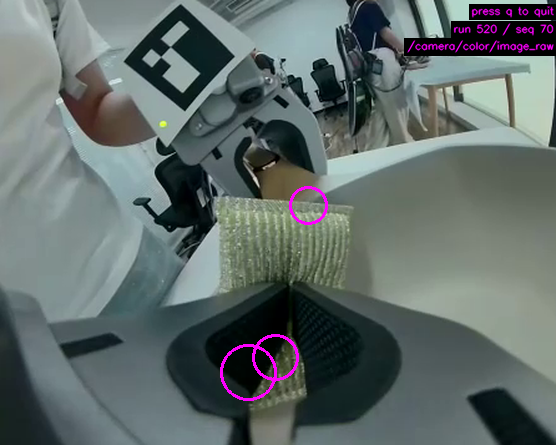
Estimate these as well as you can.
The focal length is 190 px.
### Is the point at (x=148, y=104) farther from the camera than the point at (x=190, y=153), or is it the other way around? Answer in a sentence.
Of the point at (x=148, y=104) and the point at (x=190, y=153), the more remote from the camera is the point at (x=190, y=153).

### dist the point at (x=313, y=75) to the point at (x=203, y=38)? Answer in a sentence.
The distance of the point at (x=313, y=75) from the point at (x=203, y=38) is about 4272 millimeters.

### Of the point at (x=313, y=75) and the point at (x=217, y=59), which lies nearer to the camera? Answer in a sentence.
Of the point at (x=217, y=59) and the point at (x=313, y=75), the one nearer the lens is the point at (x=217, y=59).

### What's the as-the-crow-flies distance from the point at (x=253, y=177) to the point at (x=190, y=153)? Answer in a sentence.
The distance of the point at (x=253, y=177) from the point at (x=190, y=153) is about 60 millimeters.

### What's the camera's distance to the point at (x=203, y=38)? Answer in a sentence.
The camera sees the point at (x=203, y=38) at a depth of 76 millimeters.

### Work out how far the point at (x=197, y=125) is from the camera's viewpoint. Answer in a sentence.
From the viewpoint of this photo, the point at (x=197, y=125) is 127 millimeters away.

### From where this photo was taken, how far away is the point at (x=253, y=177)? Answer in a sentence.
In this image, the depth of the point at (x=253, y=177) is roughly 172 millimeters.

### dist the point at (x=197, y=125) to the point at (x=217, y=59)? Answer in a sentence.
Measured in 3D, the distance from the point at (x=197, y=125) to the point at (x=217, y=59) is 53 millimeters.

